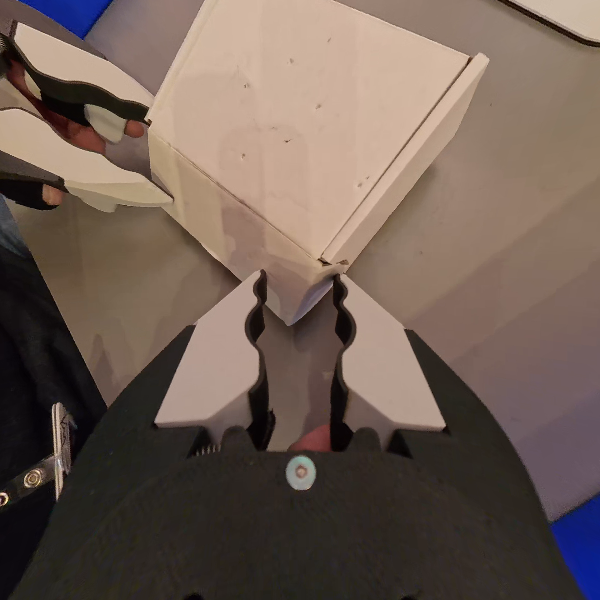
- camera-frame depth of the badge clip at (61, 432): 17 centimetres
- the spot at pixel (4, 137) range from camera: 13 centimetres
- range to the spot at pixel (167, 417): 6 centimetres
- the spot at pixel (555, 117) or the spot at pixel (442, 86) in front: the spot at pixel (442, 86)
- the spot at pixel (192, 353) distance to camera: 8 centimetres
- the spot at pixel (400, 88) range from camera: 11 centimetres
